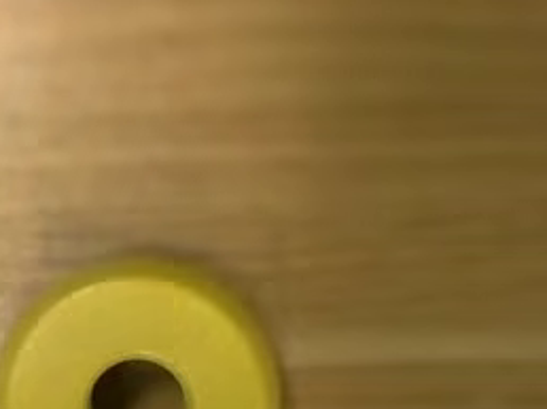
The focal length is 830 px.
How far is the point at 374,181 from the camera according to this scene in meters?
0.147

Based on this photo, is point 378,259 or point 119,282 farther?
point 378,259

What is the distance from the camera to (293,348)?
0.144 metres

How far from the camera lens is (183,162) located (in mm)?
142

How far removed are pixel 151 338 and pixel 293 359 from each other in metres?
0.032

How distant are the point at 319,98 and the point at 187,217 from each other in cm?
3.0

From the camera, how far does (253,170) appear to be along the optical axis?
144mm

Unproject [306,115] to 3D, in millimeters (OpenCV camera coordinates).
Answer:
(5, -15, 146)

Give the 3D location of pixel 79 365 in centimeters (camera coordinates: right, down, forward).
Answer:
(-2.9, 2.4, 11.9)

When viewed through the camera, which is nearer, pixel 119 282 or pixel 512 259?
pixel 119 282

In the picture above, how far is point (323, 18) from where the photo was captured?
5.79 inches

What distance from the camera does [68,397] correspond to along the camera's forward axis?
11.9 centimetres

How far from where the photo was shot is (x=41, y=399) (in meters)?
0.118

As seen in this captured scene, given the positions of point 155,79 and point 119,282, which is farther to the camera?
point 155,79

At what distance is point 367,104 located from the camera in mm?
148

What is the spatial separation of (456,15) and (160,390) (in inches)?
3.21

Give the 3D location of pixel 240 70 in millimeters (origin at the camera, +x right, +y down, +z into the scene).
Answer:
(-6, -22, 145)

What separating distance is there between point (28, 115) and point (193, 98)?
0.028 metres

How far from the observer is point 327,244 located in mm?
145

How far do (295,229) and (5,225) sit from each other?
0.163ft

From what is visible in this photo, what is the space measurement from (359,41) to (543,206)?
0.141 feet
